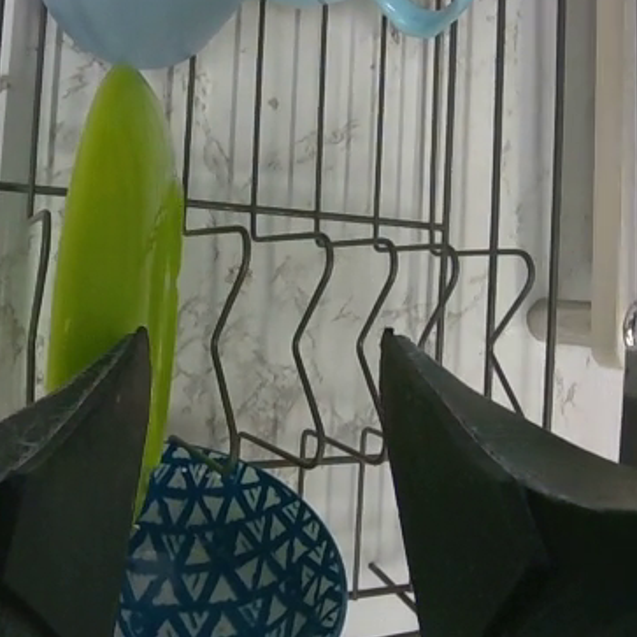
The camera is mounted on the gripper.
Question: Relative to the fingertips, is the blue patterned bowl at x=223, y=579 or the lime green plate at x=116, y=255 nearer?
Answer: The lime green plate

